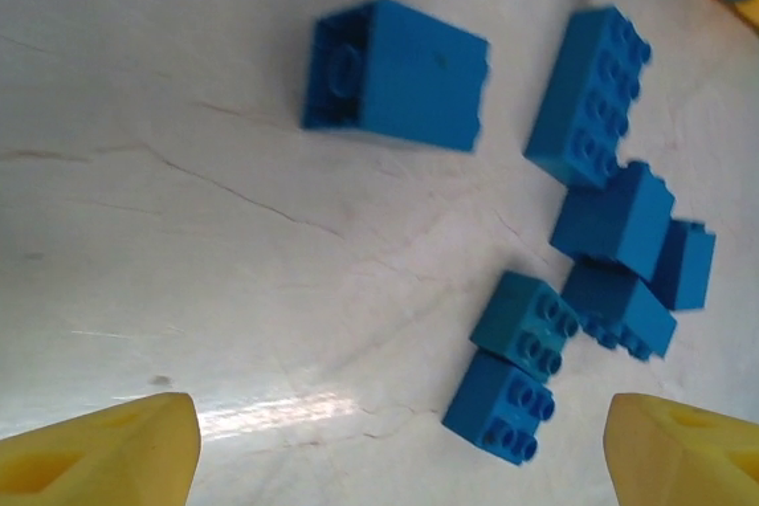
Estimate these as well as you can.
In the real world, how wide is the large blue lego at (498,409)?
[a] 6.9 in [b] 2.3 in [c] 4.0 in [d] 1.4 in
[d]
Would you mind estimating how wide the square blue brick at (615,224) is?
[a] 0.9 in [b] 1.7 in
[b]
